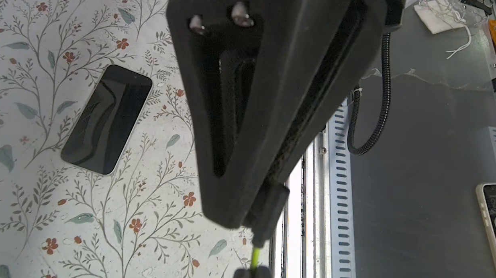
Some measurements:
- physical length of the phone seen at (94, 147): 14 cm
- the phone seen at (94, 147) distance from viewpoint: 36 cm
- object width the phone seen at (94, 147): 7 cm
